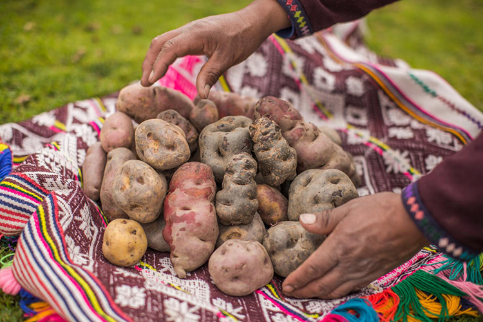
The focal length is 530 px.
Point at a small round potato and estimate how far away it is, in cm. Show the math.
Pixel: (240, 267)
Endpoints: (208, 268), (272, 266)
Apparent size = √((272 - 208)² + (268 - 266)²) = 64 px
Actual size ≈ 8.1 cm
Distance from the camera = focal length × actual size / apparent size = 530 × 8.1 / 64 = 67.1 cm
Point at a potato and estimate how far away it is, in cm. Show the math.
Pixel: (190, 216)
Endpoints: (183, 277), (194, 162)
Apparent size = √((194 - 183)² + (277 - 162)²) = 116 px
Actual size ≈ 15.3 cm
Distance from the camera = focal length × actual size / apparent size = 530 × 15.3 / 116 = 69.9 cm
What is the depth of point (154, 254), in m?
0.75
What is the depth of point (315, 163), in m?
0.80
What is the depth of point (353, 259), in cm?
63.9
